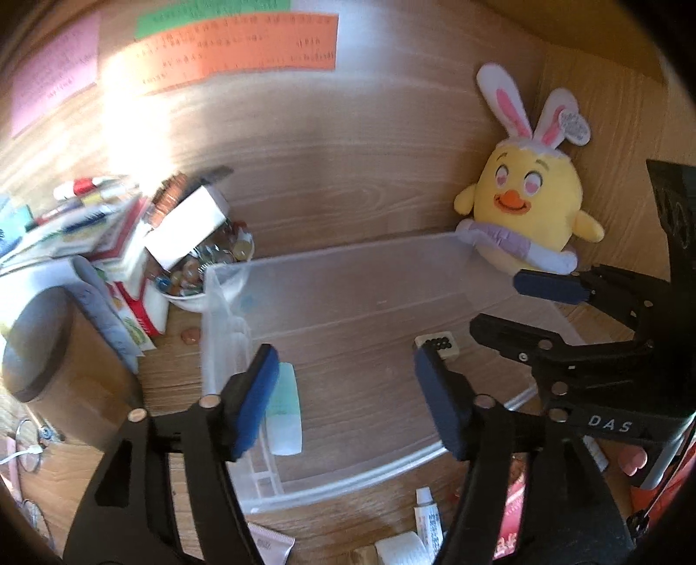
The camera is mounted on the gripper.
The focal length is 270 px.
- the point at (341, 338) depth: 9.2 inches.
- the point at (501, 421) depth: 2.4 inches.
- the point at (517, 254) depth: 9.7 inches.
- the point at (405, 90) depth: 9.2 inches.
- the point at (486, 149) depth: 12.4 inches.
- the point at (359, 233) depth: 13.5 inches.
